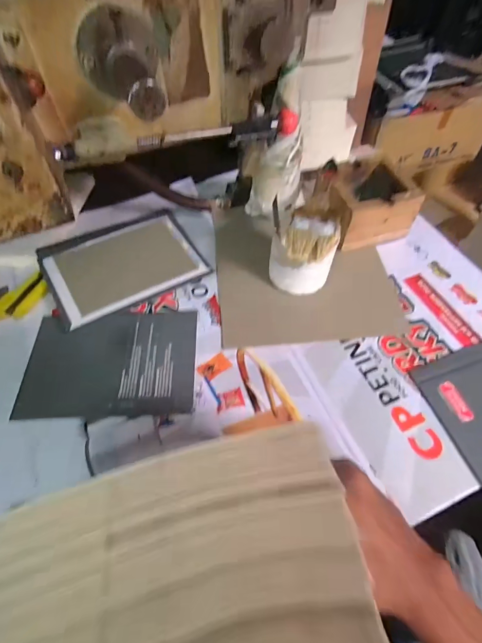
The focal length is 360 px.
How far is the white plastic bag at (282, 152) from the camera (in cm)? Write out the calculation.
Opposite edges: (294, 45), (294, 203)
Actual size ≈ 21.2 cm
Size in pixels = 203 − 45 = 158 px
Depth = focal length × actual size ÷ size in pixels = 360 × 21.2 ÷ 158 = 48.3 cm
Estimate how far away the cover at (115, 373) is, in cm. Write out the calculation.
Opposite edges: (25, 367), (195, 366)
Actual size ≈ 21.7 cm
Size in pixels = √((195 − 25)² + (367 − 366)²) = 170 px
Depth = focal length × actual size ÷ size in pixels = 360 × 21.7 ÷ 170 = 46.0 cm
